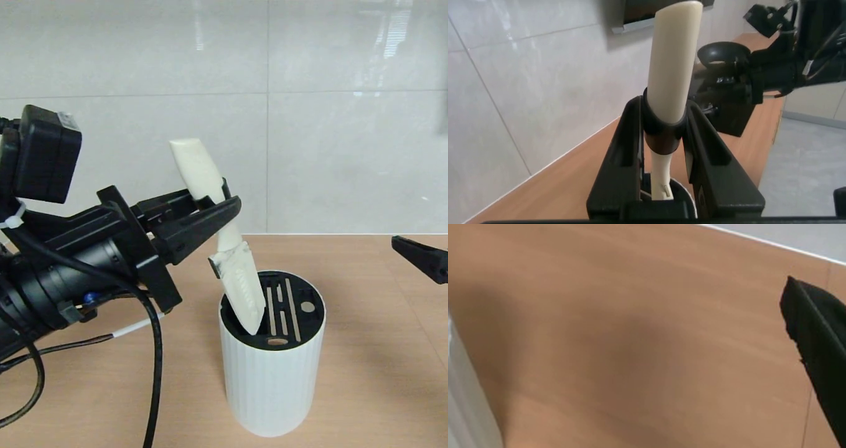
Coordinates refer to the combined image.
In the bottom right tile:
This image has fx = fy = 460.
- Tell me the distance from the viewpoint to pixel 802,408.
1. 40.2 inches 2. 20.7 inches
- 2. 20.7 inches
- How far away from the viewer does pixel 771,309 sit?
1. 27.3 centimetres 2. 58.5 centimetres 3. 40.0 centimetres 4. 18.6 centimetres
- 2. 58.5 centimetres
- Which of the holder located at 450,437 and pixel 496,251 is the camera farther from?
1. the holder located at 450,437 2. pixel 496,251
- 2. pixel 496,251
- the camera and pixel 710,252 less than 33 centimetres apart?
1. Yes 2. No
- 2. No
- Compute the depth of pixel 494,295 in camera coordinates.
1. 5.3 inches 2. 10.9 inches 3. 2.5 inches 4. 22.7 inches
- 4. 22.7 inches
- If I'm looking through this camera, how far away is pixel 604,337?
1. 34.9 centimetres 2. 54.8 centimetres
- 2. 54.8 centimetres
